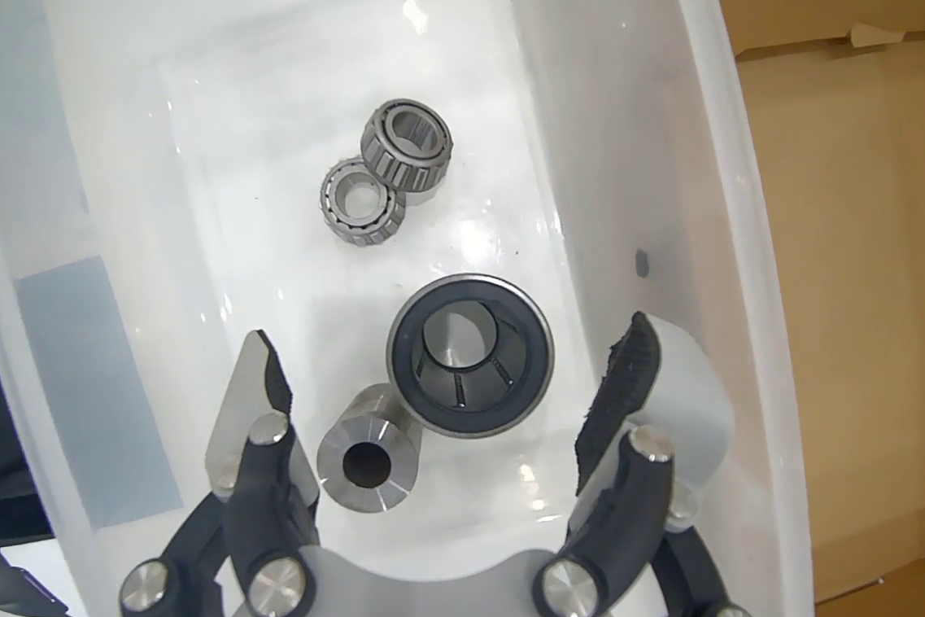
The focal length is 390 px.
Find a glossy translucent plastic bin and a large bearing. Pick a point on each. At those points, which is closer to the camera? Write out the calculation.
Glossy translucent plastic bin: pixel (156, 89), depth ≈ 17.6 cm
Large bearing: pixel (406, 142), depth ≈ 15.2 cm
Comparison: 15.2 < 17.6
Answer: large bearing
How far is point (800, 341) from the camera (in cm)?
17.6
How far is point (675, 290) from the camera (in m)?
0.115
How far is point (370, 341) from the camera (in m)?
0.186
